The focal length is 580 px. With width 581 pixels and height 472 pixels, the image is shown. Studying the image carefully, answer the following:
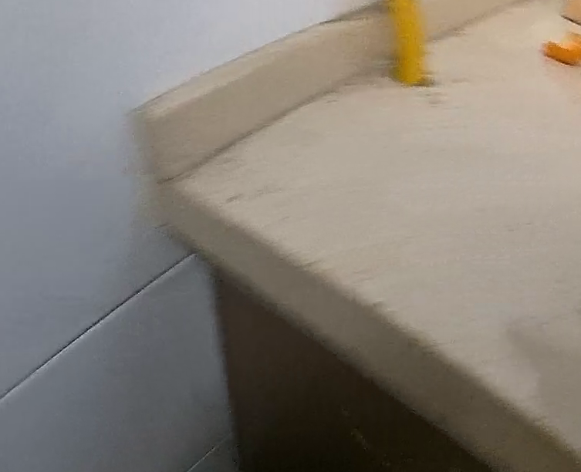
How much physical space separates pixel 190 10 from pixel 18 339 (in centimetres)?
18.4

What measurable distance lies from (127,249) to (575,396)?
22.7cm

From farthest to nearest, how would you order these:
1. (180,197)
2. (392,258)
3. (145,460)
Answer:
(145,460), (180,197), (392,258)

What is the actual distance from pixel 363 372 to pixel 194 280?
0.12 meters

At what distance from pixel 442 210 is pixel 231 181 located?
0.10 m

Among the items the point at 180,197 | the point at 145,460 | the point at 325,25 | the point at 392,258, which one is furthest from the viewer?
the point at 145,460

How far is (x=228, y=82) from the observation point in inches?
11.49

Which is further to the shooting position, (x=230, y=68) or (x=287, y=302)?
(x=230, y=68)

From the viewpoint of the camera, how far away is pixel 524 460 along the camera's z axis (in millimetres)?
192

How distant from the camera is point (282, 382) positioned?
349mm

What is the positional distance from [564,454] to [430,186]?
0.14m

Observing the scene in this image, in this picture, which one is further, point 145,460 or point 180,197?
point 145,460

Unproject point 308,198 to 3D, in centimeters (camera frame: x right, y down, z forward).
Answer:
(0.8, -1.8, 27.3)

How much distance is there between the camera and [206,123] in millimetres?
290

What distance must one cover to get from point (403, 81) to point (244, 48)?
0.368 ft

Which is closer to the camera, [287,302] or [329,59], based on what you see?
[287,302]

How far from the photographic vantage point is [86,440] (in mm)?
328

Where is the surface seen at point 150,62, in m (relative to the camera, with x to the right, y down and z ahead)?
(-0.064, -0.085, 0.262)

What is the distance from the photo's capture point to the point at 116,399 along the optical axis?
0.34 meters

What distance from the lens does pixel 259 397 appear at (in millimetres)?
386

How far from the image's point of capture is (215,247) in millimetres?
281

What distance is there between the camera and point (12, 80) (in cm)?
21.1

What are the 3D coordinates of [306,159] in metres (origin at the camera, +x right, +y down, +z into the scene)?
(0.009, -0.040, 0.297)
